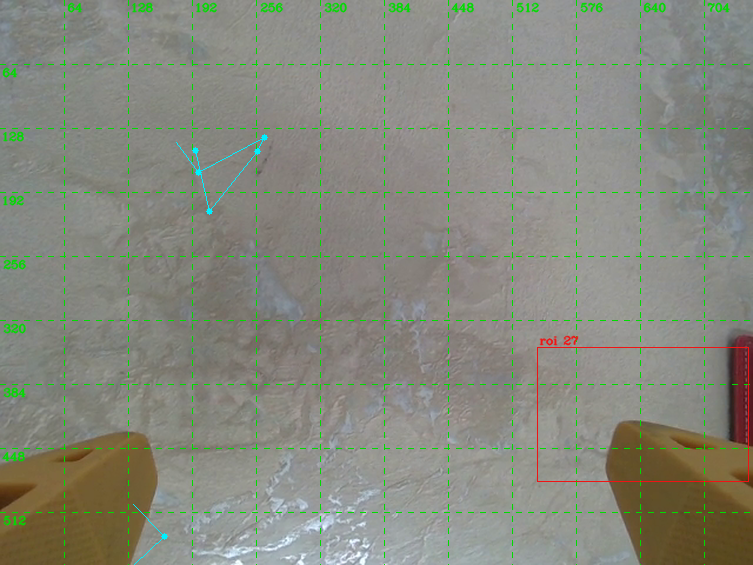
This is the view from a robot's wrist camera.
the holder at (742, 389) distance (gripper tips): 20.5 cm
